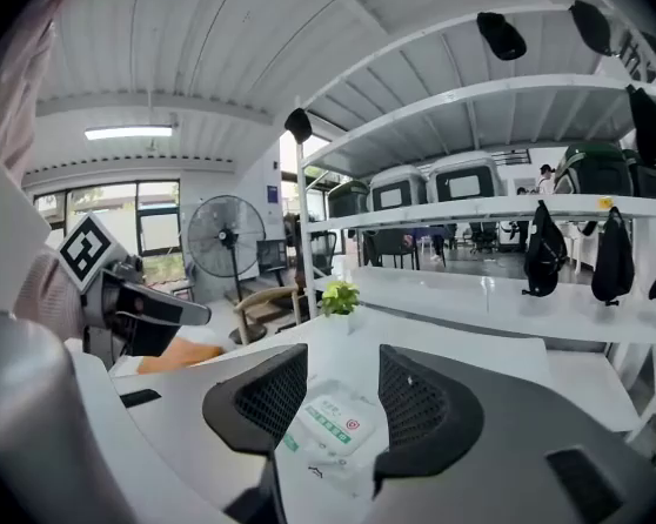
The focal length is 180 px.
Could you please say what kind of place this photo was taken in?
It is a bright indoor workspace with white walls, large windows and a ribbed white ceiling.
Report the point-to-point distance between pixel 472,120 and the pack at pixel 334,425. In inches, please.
42.9
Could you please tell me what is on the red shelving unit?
The shelving unit is actually white.
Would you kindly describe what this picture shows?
A wide-angle view past two dark gripper fingers shows a white and green packet on a white table, with a small leafy plant, shelves holding cases and hanging black items, and a large fan in the background.
